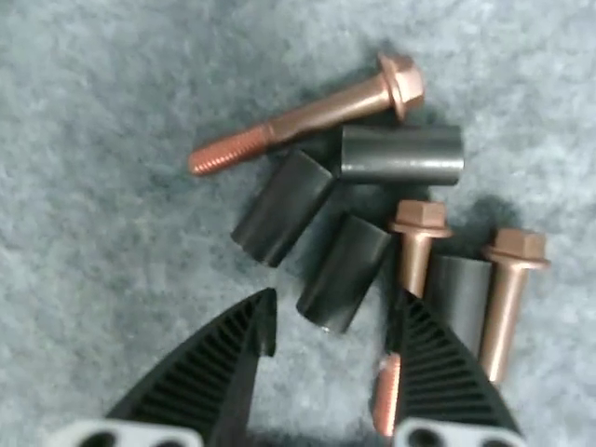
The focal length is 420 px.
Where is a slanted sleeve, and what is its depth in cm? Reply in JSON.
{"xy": [282, 206], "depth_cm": 12.1}
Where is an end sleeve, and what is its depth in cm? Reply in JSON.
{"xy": [403, 155], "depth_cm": 11.6}
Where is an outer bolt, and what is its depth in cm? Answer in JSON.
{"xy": [307, 117], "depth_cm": 12.3}
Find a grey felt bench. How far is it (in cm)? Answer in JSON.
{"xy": [112, 112], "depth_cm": 13.7}
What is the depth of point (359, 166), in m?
0.117
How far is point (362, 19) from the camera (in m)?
0.128
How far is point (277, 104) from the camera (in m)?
0.132
